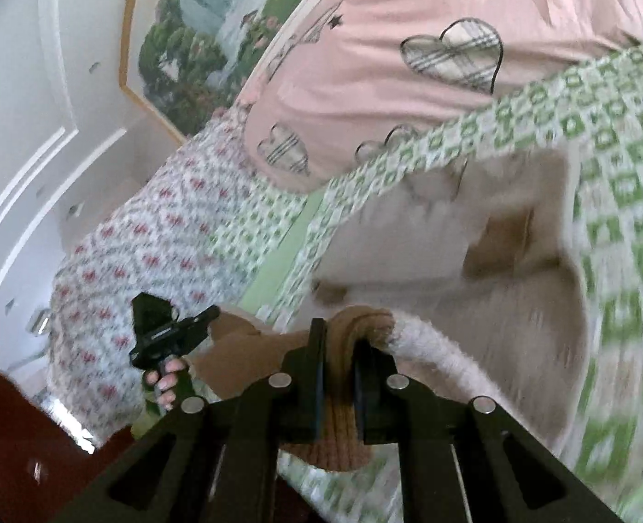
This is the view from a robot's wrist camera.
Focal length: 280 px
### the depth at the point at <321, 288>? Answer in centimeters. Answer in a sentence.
The depth of the point at <321, 288> is 50.0 cm.

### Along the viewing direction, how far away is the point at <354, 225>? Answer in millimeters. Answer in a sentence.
The camera is separated from the point at <354, 225> by 564 mm.

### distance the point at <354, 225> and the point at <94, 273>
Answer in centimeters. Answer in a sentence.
From the point at <354, 225> to the point at <94, 273> it is 73.6 cm.

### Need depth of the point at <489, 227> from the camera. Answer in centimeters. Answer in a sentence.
The point at <489, 227> appears at a camera distance of 28.0 cm.

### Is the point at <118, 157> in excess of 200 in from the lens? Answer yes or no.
no

